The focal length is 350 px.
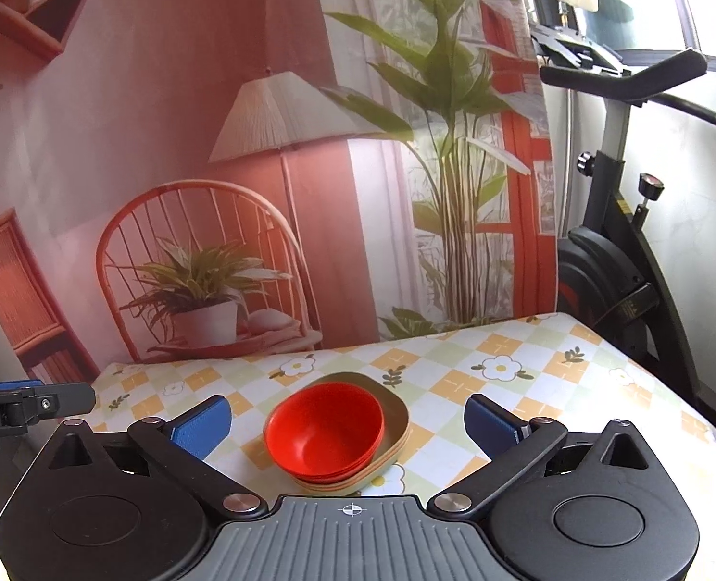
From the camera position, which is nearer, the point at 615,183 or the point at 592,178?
the point at 615,183

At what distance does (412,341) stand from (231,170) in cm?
40.6

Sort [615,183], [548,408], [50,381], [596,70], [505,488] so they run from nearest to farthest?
[505,488] < [548,408] < [596,70] < [615,183] < [50,381]

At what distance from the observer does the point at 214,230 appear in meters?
0.58

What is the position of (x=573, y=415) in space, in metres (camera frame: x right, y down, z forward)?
(0.260, 0.145, 0.357)

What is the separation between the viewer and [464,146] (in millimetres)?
581

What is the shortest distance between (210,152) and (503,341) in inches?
21.73

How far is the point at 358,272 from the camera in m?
0.67

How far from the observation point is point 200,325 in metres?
0.67

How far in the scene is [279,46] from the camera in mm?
465

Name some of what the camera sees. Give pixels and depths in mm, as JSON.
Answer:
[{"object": "exercise bike", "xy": [618, 266], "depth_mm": 585}, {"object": "table", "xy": [558, 385], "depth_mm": 408}]

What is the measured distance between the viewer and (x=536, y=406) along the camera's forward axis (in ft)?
1.27

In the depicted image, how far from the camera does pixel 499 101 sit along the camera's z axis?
55.2 centimetres

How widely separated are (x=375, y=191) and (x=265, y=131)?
0.21 metres

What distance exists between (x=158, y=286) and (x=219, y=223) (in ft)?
0.59

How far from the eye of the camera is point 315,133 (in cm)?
54.2

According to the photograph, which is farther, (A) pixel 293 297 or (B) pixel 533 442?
(A) pixel 293 297

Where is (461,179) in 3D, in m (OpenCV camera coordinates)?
(0.185, -0.201, 0.605)
